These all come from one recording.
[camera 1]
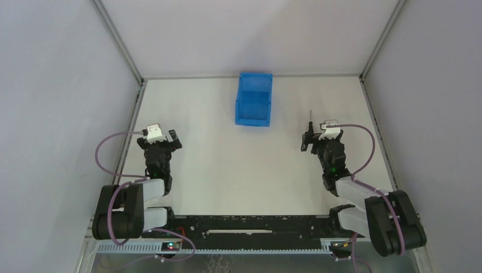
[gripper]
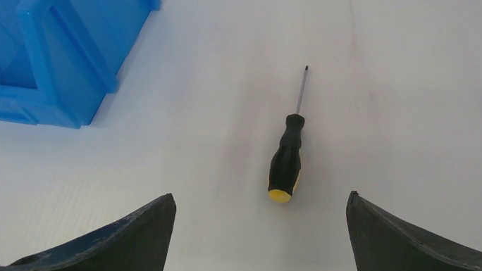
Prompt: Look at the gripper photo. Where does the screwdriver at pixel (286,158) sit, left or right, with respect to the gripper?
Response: Right.

